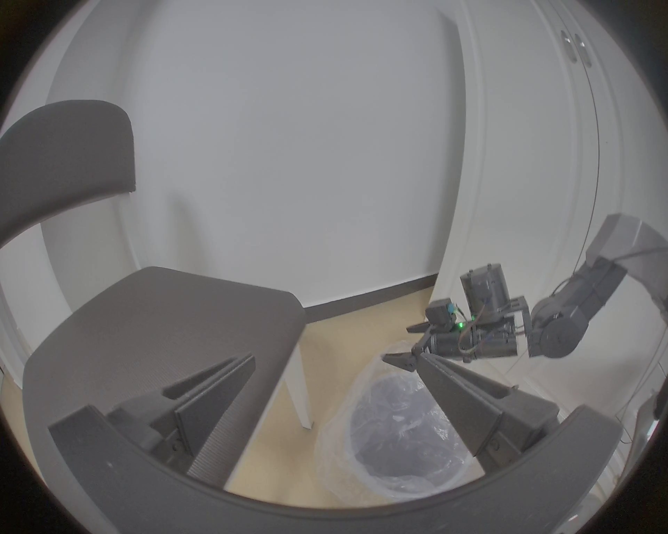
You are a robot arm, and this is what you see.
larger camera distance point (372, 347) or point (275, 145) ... point (372, 347)
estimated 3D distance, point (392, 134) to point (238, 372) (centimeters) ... 74.6
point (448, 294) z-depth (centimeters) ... 59.3
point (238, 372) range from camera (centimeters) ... 7.6
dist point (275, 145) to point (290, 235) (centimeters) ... 27.3
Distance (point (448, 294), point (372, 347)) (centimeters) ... 35.0
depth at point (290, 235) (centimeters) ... 56.4
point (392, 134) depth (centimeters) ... 53.3
